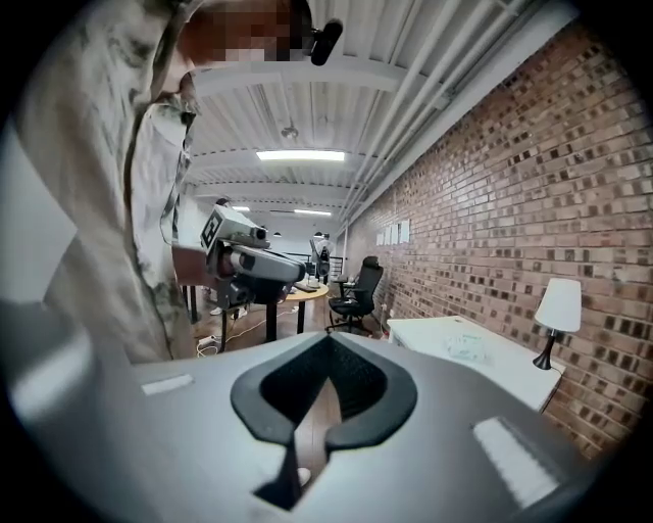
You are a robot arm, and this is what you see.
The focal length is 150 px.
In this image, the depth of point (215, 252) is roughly 17.9 centimetres.
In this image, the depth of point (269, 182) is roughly 396.9 centimetres.
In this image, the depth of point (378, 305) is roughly 243.9 centimetres.
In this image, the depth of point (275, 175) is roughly 354.0 centimetres.
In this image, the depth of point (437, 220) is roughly 120.9 centimetres.
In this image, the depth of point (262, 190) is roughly 402.3 centimetres.
